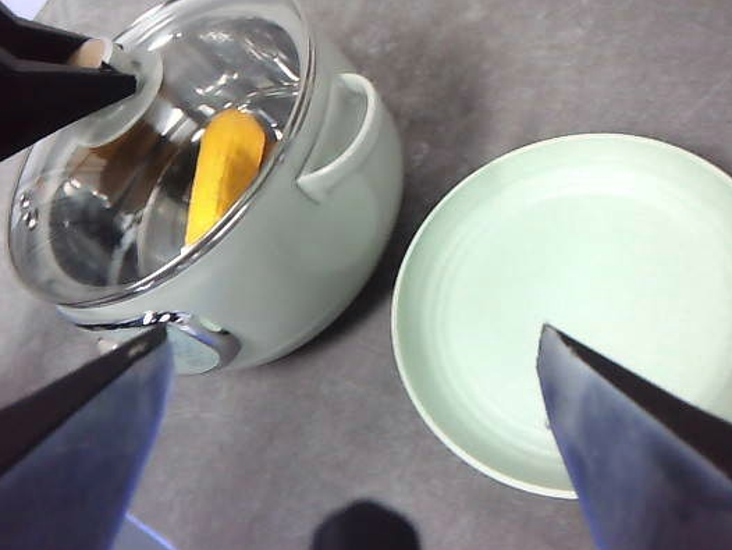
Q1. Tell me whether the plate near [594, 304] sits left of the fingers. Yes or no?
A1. No.

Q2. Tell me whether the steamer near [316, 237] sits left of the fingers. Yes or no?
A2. Yes.

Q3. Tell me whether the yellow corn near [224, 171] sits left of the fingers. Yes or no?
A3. Yes.

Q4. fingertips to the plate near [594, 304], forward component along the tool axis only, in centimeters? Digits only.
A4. 18.7

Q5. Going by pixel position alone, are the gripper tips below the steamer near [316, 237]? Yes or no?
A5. Yes.

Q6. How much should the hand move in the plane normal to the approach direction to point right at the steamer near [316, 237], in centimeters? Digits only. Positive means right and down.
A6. (-2.2, 6.6)

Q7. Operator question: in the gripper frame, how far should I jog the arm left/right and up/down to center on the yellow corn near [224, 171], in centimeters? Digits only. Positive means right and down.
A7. (-8.9, 5.3)

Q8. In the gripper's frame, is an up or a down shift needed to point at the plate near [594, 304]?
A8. down

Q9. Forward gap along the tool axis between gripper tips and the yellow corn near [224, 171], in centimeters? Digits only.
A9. 29.7

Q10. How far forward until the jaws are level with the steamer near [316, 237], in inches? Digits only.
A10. 8.4

